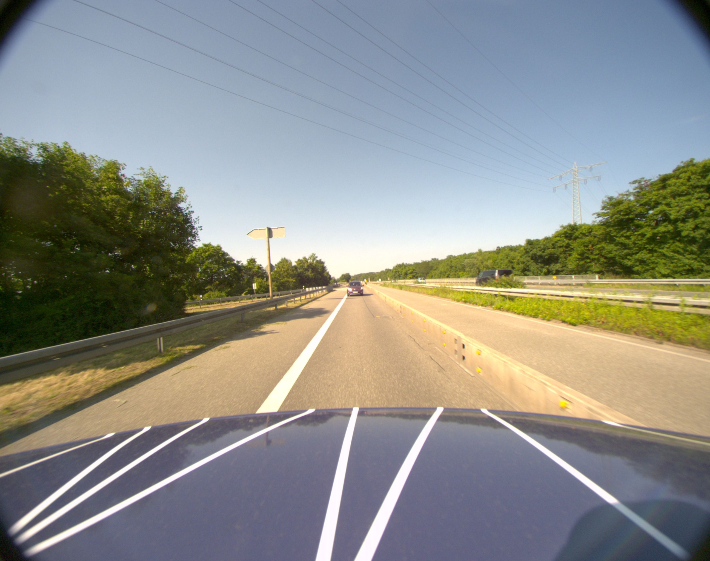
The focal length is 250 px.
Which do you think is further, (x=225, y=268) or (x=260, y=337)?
(x=225, y=268)

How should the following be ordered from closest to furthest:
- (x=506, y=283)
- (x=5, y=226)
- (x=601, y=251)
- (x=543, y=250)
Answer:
1. (x=5, y=226)
2. (x=506, y=283)
3. (x=601, y=251)
4. (x=543, y=250)

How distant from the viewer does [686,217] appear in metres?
18.0

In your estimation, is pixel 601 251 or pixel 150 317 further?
pixel 601 251

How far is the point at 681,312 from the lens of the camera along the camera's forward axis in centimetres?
531

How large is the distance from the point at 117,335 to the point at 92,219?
190 inches

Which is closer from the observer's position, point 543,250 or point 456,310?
point 456,310

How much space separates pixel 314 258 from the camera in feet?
196

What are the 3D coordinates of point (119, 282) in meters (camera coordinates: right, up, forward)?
(-8.97, 0.04, 9.46)

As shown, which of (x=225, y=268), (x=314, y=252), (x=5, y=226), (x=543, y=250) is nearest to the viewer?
(x=5, y=226)

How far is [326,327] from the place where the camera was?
9089 mm

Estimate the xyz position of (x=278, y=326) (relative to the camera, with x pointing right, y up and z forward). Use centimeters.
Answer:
(-301, -164, 961)

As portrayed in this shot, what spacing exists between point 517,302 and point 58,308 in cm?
1628

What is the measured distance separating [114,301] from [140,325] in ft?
4.00

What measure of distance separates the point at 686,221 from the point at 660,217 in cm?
382

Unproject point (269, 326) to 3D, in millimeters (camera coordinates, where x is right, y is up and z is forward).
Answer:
(-3376, -1676, 9687)

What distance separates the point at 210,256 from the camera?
38482 mm

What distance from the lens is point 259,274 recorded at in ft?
148

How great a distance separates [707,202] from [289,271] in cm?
4930

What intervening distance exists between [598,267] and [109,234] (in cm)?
4310

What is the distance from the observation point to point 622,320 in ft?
21.9

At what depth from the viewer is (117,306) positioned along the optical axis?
9.34 meters

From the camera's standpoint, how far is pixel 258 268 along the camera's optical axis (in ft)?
145
